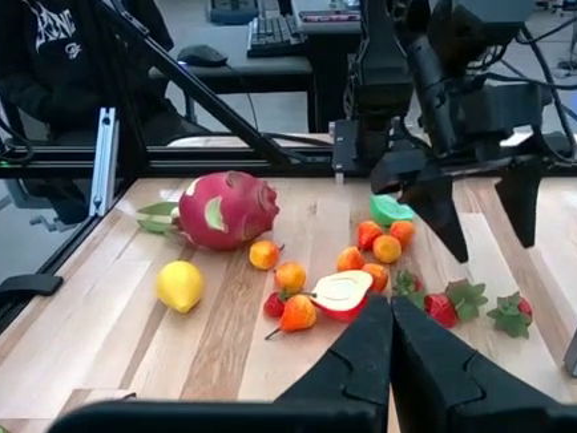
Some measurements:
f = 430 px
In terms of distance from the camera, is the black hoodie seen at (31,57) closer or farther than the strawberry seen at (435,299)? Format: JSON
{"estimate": "farther"}
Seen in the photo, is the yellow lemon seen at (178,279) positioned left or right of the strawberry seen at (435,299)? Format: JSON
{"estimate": "left"}
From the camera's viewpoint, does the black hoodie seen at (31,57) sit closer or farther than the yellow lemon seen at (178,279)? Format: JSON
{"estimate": "farther"}
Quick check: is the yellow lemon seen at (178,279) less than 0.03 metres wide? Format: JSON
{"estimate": false}
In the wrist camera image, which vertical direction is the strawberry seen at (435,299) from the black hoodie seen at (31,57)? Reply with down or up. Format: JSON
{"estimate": "down"}
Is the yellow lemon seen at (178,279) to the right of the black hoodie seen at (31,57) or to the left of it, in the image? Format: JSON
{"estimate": "right"}
